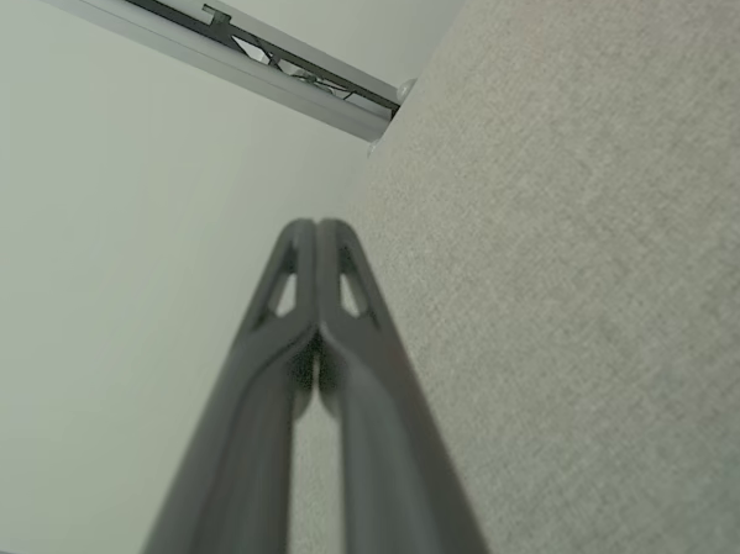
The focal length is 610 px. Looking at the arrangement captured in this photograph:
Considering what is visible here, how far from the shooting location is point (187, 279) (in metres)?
0.84

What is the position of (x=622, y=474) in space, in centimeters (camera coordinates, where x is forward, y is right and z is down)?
(16.9, 6.8, 5.3)

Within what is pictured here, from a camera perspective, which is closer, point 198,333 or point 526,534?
point 526,534

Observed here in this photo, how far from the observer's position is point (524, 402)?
0.20 m

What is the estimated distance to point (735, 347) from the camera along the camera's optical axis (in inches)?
6.10

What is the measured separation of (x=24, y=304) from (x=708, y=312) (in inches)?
32.17

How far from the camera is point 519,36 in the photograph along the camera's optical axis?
0.966 ft

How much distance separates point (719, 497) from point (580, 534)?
0.04 m

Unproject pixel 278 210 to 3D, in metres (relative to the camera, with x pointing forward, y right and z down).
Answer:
(0.807, -0.125, -0.093)

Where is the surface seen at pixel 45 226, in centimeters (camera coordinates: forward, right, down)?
(75.1, -42.4, -6.7)

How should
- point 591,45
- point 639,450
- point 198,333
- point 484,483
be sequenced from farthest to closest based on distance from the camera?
1. point 198,333
2. point 591,45
3. point 484,483
4. point 639,450

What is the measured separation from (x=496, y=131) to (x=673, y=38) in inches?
3.52

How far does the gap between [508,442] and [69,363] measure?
79.5 centimetres

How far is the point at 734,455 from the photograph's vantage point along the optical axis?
0.15m

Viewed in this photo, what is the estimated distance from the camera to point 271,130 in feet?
2.29

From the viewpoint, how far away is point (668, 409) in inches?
6.44

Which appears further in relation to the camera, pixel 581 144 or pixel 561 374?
pixel 581 144

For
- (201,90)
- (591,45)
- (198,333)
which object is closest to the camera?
(591,45)

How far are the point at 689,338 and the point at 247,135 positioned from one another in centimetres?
60.9

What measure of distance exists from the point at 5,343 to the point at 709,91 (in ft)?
2.79

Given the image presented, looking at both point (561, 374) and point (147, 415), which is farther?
point (147, 415)

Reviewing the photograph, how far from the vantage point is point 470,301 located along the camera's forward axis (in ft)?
0.82

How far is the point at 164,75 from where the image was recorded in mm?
641
